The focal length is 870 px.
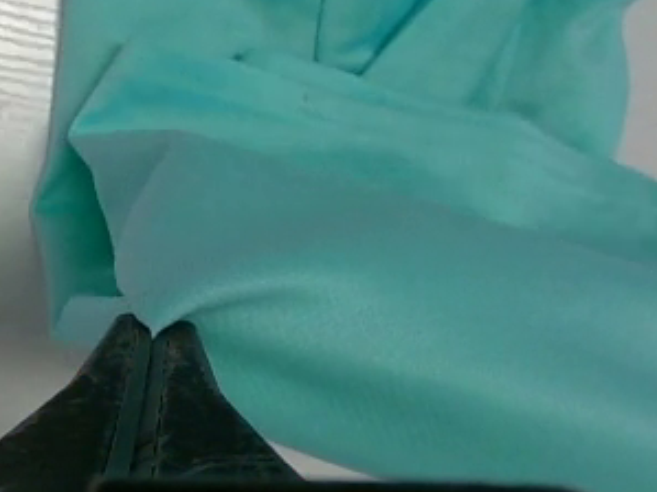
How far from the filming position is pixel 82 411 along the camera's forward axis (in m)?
0.097

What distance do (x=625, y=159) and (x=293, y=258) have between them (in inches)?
11.06

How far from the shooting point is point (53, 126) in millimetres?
274

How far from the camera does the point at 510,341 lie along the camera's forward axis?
0.606 ft

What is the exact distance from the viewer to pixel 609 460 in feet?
0.668

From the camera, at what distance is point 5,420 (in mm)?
282

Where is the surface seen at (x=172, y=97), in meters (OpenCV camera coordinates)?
(-0.051, -0.048, 0.276)

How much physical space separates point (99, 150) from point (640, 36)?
0.829 feet

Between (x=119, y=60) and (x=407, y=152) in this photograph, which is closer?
(x=119, y=60)

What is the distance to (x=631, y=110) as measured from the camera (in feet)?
1.310

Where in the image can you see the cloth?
(427,258)

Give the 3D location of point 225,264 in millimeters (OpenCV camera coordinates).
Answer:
(-18, 3, 149)

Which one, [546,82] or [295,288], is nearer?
[295,288]

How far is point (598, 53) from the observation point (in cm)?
35.8

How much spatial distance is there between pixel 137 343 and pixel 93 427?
0.034m

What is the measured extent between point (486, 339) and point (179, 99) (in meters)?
0.141

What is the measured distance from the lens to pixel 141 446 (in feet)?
0.289

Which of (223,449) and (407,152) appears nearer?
(223,449)
